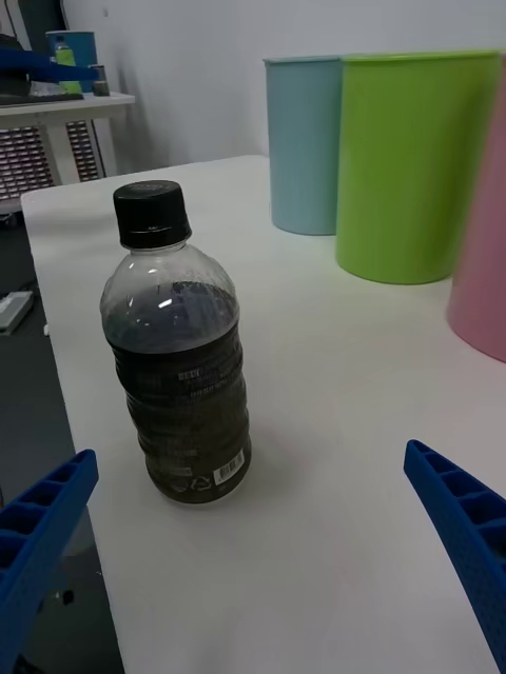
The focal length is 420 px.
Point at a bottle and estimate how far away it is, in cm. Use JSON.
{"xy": [171, 323], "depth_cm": 18.4}
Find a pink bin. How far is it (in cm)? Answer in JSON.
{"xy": [477, 308], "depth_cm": 35.7}
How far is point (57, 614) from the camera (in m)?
0.870
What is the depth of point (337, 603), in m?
0.204
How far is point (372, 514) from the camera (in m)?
0.243
